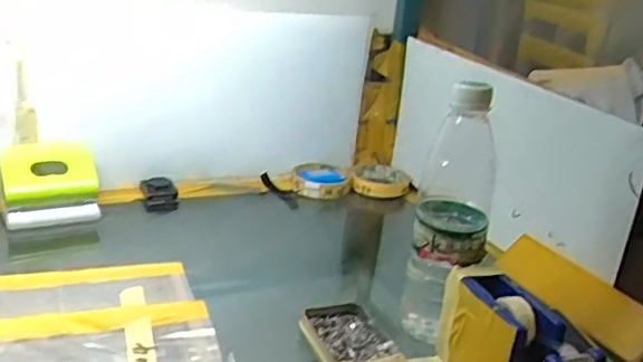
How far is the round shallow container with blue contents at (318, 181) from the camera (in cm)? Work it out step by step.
Edges: (293, 181), (350, 181)
Actual span ≈ 8.0 cm
Span in pixels = 350 - 293 = 57 px
Focal length ≈ 640 px
Depth = focal length * actual span / span in pixels = 640 * 8.0 / 57 = 89.8 cm
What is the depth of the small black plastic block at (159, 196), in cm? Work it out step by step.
Edges: (142, 193), (178, 193)
Actual span ≈ 4.6 cm
Span in pixels = 178 - 142 = 36 px
Depth = focal length * actual span / span in pixels = 640 * 4.6 / 36 = 81.8 cm
